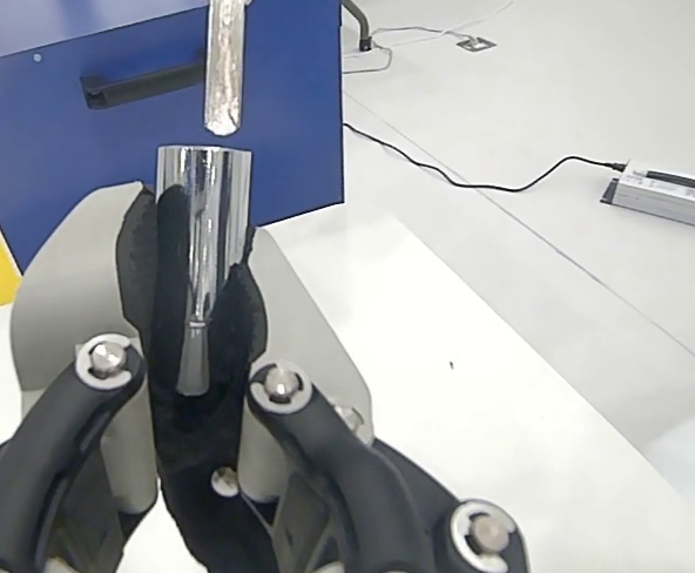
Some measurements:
The estimated depth of pixel (530, 34) from the camera is 2.61 m.
The front-to-back separation from the silver key seen at (229, 0) back to pixel (451, 66) is 2.30 m.
The estimated depth of pixel (551, 28) from the camera is 2.64 m.
In camera coordinates, the chrome cylinder seen at (204, 235) has a depth of 0.12 m.
Pixel (369, 118) is farther from the camera than pixel (405, 243) by 1.54 m.
From where the picture was taken, pixel (388, 35) is about 2.71 m away.
As the crow flies, the chrome cylinder seen at (204, 235) to the silver key seen at (229, 0) is 0.05 m.
